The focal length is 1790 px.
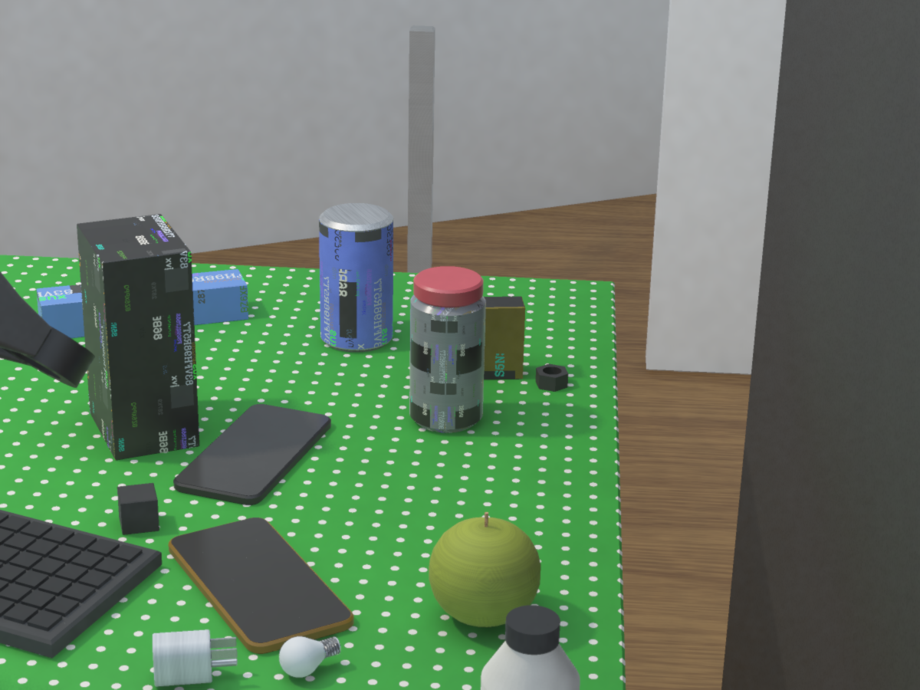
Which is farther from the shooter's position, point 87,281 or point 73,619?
point 87,281

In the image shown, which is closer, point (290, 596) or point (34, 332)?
point (34, 332)

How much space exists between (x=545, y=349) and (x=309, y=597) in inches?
18.82

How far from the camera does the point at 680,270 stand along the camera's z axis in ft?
11.85

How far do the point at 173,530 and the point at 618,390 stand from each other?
2.36m

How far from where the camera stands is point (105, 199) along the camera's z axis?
13.563ft

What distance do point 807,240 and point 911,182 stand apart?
1.389 ft

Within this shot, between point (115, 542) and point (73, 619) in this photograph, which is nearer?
point (73, 619)

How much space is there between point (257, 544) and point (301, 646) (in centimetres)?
16.1

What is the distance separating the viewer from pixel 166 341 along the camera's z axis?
1.39 meters

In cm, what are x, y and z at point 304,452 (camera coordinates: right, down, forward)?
(-12.4, 8.6, 142.3)

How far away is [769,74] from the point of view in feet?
11.28

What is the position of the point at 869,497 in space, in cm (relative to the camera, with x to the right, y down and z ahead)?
(25.5, 9.5, 111.6)

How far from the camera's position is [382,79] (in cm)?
429.9

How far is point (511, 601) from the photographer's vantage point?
117.3 cm

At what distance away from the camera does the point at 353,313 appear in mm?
1593

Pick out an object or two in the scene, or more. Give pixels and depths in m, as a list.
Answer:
- bulb (306, 655): 1.133 m
- block (138, 508): 1.300 m

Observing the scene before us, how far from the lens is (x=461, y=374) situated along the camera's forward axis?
1.44 m
